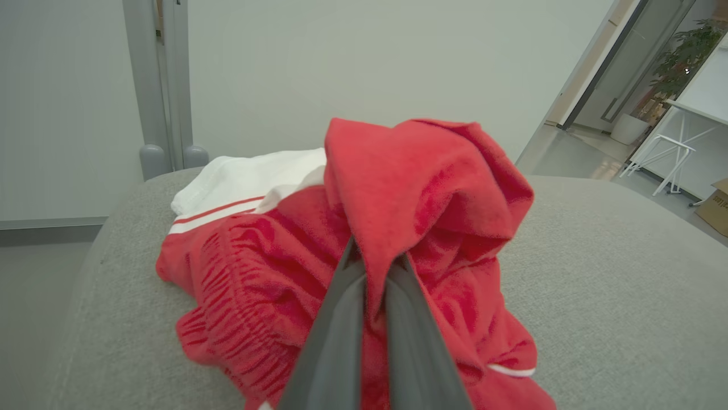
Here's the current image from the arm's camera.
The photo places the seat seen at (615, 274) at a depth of twelve inches.
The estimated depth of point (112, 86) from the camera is seventeen inches.
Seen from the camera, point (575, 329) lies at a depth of nine inches.
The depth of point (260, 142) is twenty-two inches.
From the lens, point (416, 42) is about twenty-two inches away.
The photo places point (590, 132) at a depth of one hundred fifty inches.
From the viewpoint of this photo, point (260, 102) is twenty-one inches away.
